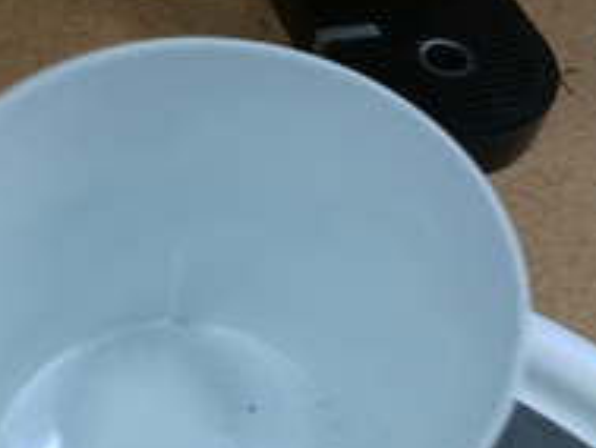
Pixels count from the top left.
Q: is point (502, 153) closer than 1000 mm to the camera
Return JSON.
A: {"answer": true}
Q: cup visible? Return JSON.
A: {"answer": true}
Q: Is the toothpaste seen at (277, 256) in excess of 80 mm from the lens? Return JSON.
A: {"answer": null}
